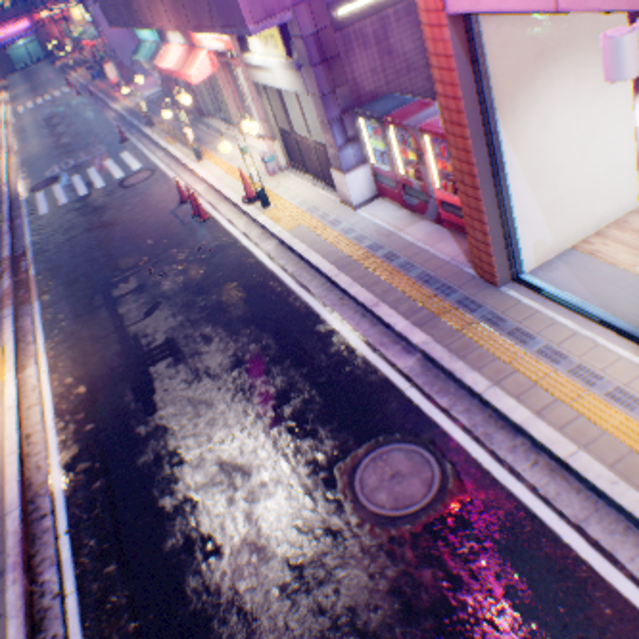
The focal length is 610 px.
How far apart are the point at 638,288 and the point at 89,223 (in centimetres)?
1548

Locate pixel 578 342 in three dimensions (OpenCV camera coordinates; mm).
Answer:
(3362, 247, 8516)

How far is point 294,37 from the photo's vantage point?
11.6 meters

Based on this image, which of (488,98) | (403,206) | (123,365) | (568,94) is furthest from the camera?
(403,206)

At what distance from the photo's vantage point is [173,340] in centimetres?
1184

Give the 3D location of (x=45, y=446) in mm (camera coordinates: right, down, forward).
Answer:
(-4730, 2127, 10388)

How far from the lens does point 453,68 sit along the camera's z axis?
7840 millimetres

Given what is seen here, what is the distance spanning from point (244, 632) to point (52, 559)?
3.18 m

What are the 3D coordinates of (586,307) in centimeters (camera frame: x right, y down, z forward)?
(363, -22, 887)

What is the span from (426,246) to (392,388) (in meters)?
3.41

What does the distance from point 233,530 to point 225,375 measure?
3.11m

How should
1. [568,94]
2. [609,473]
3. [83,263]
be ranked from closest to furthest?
[609,473] → [568,94] → [83,263]

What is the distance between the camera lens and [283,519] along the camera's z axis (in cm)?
789

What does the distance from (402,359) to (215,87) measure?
1549 centimetres

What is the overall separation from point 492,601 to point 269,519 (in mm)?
2745

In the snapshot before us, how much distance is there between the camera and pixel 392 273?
36.3 ft

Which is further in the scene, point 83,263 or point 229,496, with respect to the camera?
point 83,263

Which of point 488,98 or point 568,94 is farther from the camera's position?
point 568,94

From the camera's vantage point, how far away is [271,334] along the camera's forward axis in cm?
1105

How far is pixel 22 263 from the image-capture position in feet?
57.9

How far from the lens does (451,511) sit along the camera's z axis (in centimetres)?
735

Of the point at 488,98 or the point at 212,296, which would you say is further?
the point at 212,296

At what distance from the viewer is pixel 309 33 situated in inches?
447
